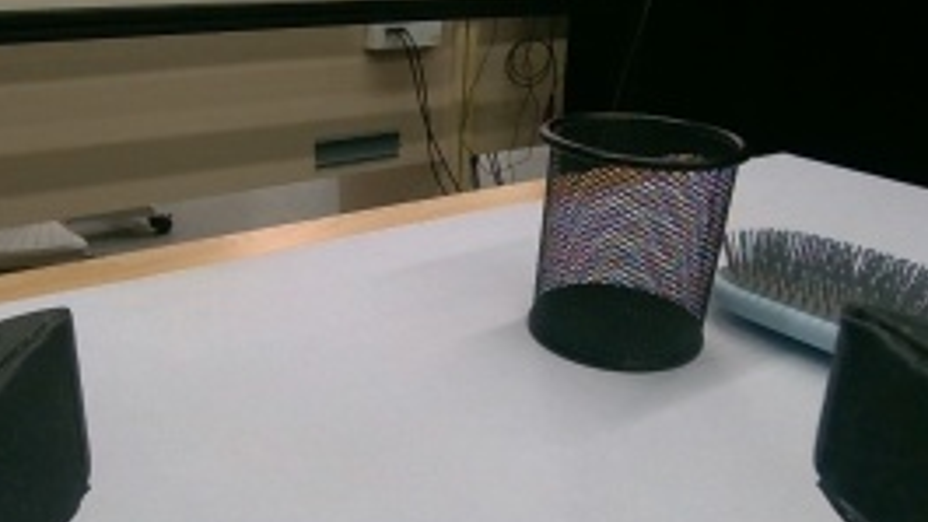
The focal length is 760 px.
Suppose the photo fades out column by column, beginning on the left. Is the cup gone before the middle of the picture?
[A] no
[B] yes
A

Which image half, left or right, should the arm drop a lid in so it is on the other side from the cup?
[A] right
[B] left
B

